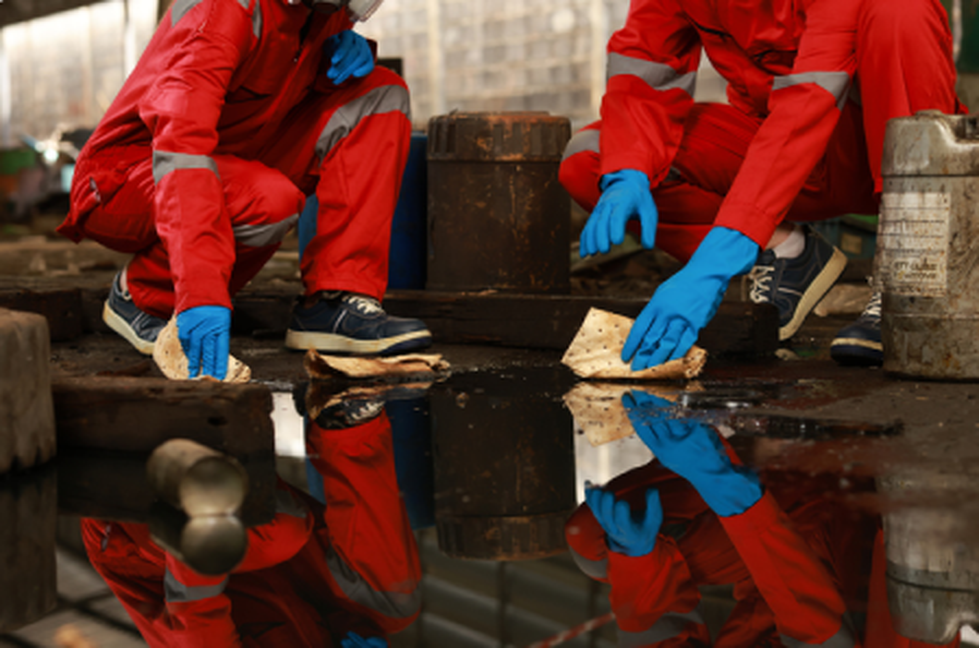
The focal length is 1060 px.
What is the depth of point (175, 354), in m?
2.244
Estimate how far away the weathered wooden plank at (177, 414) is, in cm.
160.2
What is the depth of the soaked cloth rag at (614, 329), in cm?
229.9
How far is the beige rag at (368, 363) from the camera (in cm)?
235.0
